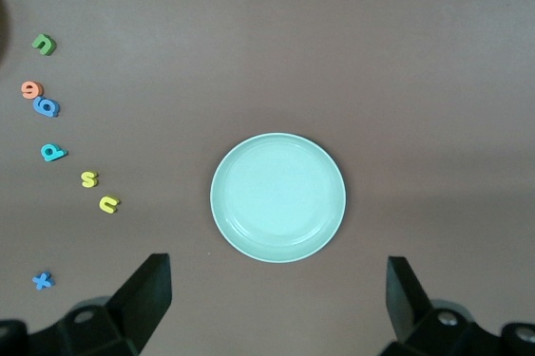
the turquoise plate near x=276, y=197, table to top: 2 cm.
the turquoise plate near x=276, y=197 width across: 20 cm.
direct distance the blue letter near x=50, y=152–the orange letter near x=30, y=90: 10 cm.
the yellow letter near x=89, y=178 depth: 56 cm.
